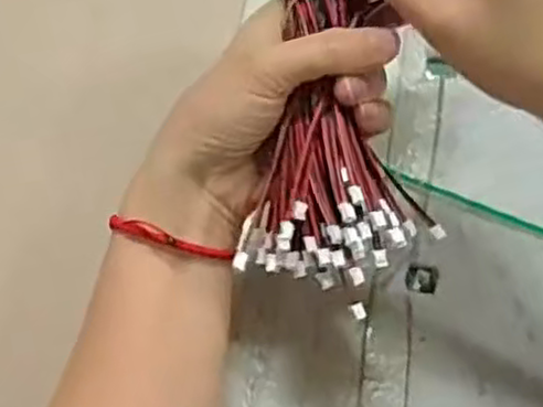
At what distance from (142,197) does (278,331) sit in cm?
12.3

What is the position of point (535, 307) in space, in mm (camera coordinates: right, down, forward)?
(142, 56, 436)

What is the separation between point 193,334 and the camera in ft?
1.15

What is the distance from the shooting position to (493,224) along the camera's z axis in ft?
1.49

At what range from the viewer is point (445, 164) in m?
0.47

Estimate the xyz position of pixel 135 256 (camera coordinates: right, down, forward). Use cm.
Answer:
(-6.1, 2.4, 34.5)

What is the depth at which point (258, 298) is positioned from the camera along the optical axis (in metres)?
0.43

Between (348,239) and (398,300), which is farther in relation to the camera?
(398,300)

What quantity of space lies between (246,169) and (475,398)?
17.6cm

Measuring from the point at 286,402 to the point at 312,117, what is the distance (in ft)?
0.52

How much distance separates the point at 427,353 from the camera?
16.74 inches

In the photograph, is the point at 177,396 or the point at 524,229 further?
the point at 524,229

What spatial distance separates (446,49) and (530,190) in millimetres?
175

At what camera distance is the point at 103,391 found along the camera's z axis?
343 millimetres

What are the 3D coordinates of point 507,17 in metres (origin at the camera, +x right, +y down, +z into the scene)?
(0.088, -0.070, 0.297)

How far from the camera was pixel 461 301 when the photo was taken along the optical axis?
0.44 m

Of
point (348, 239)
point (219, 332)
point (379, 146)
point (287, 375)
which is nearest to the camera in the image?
point (348, 239)

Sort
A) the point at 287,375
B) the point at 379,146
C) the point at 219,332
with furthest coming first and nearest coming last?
the point at 379,146 → the point at 287,375 → the point at 219,332

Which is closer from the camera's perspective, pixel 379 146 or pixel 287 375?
pixel 287 375

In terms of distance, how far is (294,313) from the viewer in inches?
16.89

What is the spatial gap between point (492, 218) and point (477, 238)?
1.6cm

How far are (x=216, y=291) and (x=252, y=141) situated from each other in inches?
2.81

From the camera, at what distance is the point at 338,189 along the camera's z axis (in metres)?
0.32
